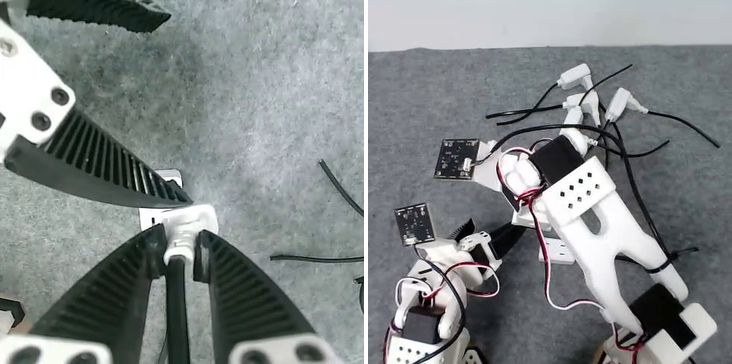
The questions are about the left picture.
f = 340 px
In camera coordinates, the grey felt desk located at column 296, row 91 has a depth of 0.233 m.
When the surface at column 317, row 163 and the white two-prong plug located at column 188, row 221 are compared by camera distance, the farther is the surface at column 317, row 163.
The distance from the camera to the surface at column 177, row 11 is 0.211 m.
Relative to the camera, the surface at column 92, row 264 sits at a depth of 0.261 m.
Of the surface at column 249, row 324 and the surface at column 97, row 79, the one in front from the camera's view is the surface at column 249, row 324.
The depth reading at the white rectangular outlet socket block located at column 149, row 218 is 0.235 m.
